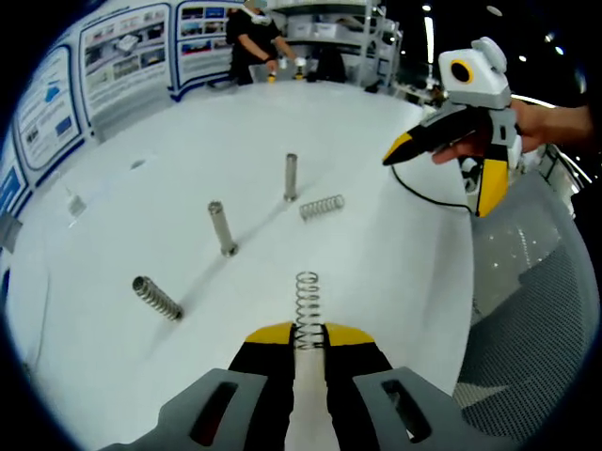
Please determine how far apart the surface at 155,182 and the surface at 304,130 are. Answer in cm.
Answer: Roughly 31.3 cm in a straight line.
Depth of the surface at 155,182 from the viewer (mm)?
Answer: 249 mm from the camera.
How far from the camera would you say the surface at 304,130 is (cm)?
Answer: I'd say 39.5 cm.
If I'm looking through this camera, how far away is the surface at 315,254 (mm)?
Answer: 186 mm.
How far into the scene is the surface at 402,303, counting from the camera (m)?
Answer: Somewhere near 0.155 m.
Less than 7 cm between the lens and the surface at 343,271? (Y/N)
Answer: N.
